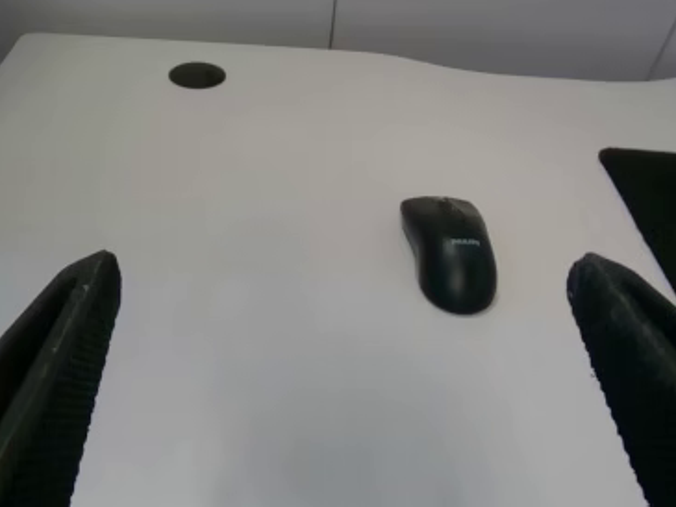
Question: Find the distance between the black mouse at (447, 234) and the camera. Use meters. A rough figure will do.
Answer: 0.41 meters

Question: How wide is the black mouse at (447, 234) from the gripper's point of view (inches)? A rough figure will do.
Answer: 2 inches

